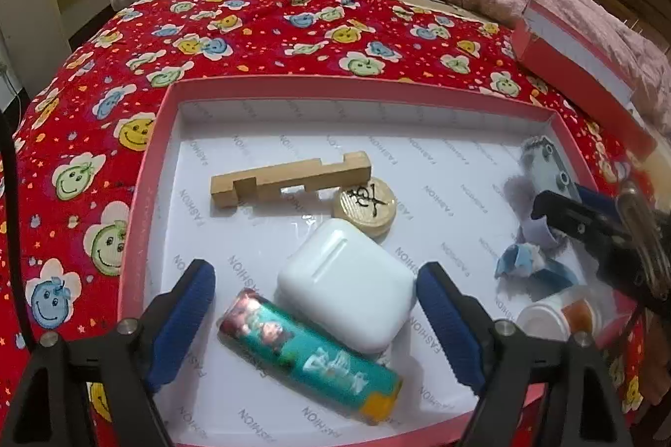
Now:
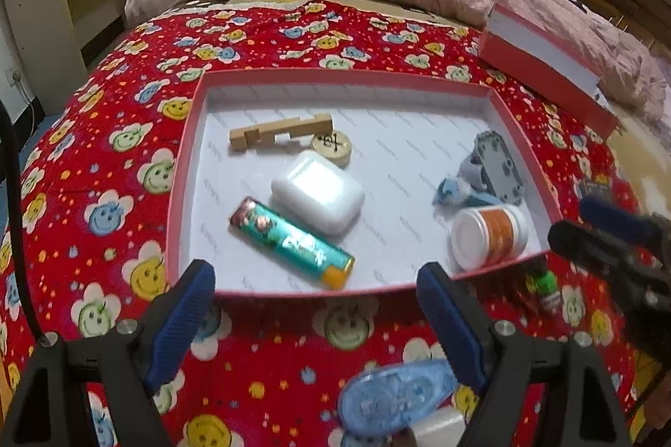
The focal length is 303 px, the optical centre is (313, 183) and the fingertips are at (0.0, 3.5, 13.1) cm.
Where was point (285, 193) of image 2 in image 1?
[304, 297]
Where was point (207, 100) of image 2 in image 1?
[180, 121]
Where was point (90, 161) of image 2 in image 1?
[30, 210]
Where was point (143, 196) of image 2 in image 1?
[92, 277]
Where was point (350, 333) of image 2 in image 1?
out of view
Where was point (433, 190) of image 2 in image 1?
[495, 260]
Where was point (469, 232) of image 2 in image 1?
[543, 328]
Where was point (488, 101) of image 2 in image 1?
[549, 128]
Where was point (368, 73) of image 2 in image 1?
[408, 86]
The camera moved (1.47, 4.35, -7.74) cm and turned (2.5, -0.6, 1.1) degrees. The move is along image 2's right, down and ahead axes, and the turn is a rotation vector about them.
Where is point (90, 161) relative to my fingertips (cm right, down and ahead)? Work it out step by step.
In image 1: (30, 210)
Lens distortion: too large to triangulate
Depth by eye ≈ 20.3 cm
Right of the camera ≈ -18.7 cm
Down from the camera ≈ -1.8 cm
Offset = (right, down, depth) - fingertips = (-18.7, -1.8, 20.3) - (0.0, 3.5, 13.1) = (-18.7, -5.3, 7.2) cm
Would closing now pinch that exact spot? no
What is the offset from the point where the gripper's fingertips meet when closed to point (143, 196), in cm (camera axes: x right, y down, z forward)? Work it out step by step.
In image 1: (92, 277)
Lens distortion: too large to triangulate
Depth by eye ≈ 19.1 cm
Right of the camera ≈ -12.1 cm
Down from the camera ≈ 0.9 cm
Offset = (right, down, depth) - fingertips = (-12.1, 0.9, 19.1) - (0.0, 3.5, 13.1) = (-12.1, -2.6, 6.0) cm
Would closing now pinch that exact spot? no
